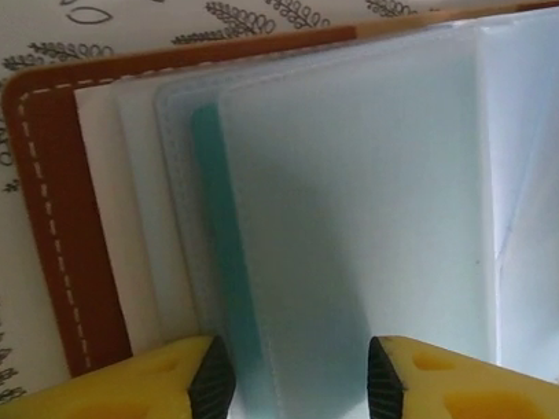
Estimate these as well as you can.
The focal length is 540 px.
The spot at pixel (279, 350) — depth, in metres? 0.10
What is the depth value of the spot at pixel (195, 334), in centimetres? 10
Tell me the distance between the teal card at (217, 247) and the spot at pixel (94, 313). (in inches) 1
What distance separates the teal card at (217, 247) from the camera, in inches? 4
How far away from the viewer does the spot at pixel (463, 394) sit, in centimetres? 7
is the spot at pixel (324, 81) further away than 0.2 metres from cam no
